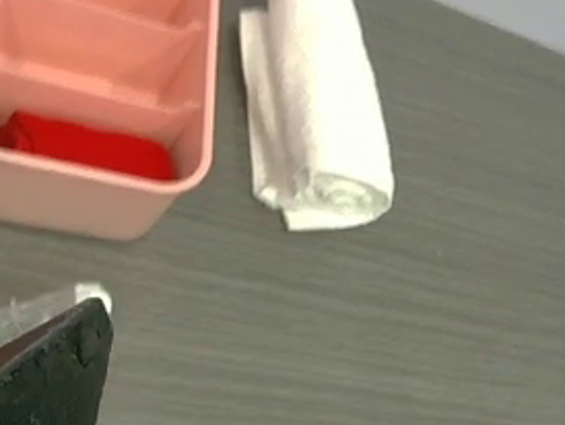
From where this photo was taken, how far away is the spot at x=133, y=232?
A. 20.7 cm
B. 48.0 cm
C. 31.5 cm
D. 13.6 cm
B

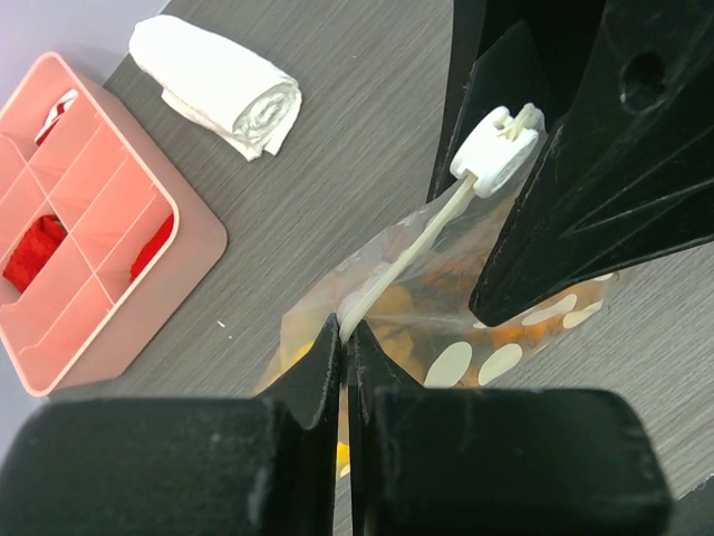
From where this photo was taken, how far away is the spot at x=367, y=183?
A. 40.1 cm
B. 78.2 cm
A

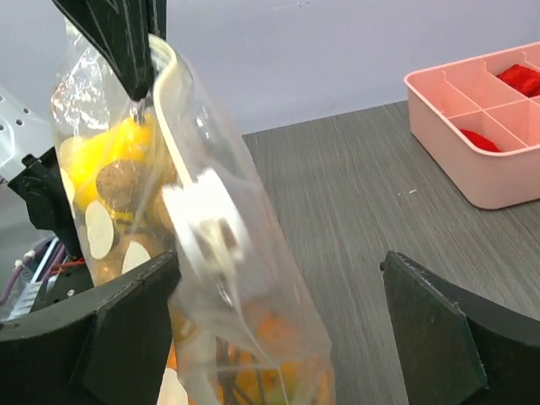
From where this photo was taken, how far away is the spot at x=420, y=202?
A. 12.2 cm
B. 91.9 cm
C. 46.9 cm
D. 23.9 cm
C

